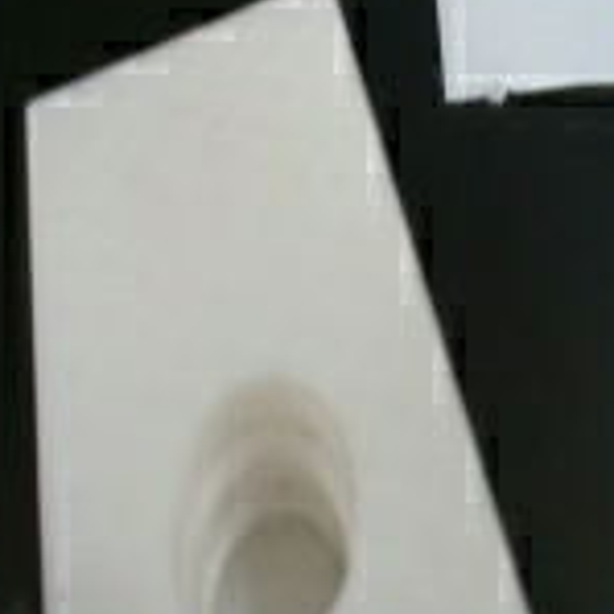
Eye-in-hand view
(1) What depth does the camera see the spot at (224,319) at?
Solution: The camera is 0.103 meters from the spot at (224,319).
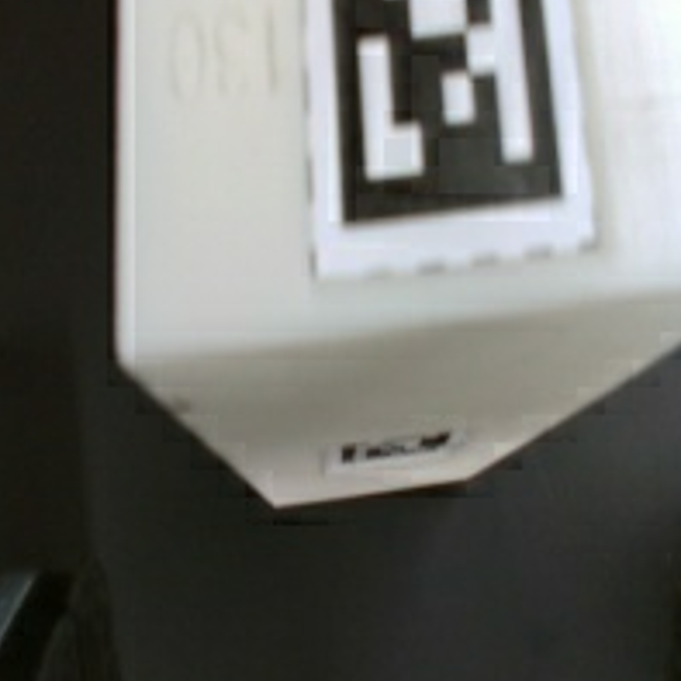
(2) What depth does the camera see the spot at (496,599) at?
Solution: The camera is 0.157 meters from the spot at (496,599).
